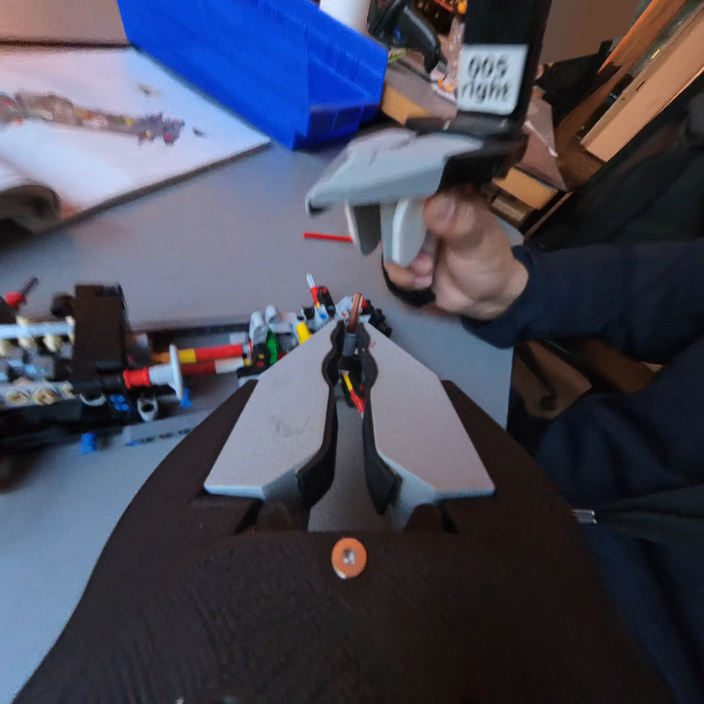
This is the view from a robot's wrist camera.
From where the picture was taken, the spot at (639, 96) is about 417.3cm away.
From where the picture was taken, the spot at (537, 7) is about 15.0cm away.
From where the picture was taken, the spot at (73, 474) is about 13.3cm away.
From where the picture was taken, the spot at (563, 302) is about 27.6cm away.
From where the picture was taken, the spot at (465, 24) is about 17.1cm away.
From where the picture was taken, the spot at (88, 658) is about 4.0cm away.
